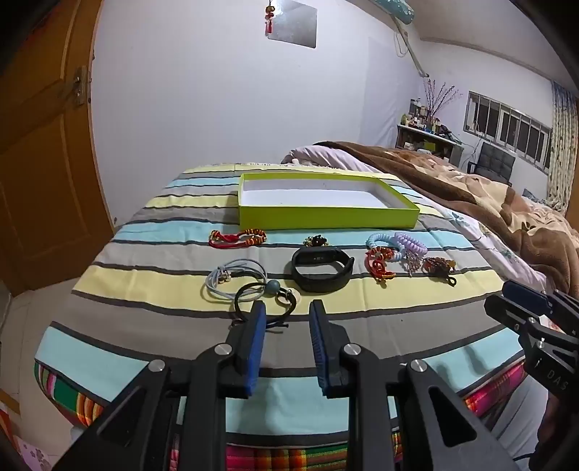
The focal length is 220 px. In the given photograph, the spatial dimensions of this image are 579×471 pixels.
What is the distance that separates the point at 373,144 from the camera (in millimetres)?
1955

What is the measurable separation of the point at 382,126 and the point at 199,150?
180.8 centimetres

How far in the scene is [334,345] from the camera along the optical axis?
82 millimetres

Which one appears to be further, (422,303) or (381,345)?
(422,303)

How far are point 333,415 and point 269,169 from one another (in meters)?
0.503

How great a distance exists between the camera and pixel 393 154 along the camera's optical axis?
914mm

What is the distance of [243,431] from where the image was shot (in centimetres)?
9.8

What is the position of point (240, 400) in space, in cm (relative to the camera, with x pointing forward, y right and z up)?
(11.6, -2.9, -9.7)

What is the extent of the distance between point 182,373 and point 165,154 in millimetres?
1330

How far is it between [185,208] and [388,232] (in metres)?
0.316

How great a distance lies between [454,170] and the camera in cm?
122.0

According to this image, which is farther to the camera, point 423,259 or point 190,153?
point 190,153

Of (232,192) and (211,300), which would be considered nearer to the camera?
(211,300)

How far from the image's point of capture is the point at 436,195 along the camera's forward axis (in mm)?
661

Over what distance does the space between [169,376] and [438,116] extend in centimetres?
302.6

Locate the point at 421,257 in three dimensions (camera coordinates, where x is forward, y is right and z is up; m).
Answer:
(0.259, 0.181, -0.011)

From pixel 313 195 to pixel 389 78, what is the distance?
2.251m

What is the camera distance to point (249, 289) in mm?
202

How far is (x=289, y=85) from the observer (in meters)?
1.210

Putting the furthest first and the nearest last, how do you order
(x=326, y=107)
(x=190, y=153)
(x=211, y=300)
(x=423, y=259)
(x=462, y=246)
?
(x=326, y=107) → (x=190, y=153) → (x=462, y=246) → (x=423, y=259) → (x=211, y=300)

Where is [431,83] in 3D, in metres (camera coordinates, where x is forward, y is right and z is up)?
(1.681, 1.761, 1.995)

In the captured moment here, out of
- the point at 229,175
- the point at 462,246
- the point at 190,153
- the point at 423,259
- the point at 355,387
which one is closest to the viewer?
the point at 355,387

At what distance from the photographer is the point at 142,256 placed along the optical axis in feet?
0.741
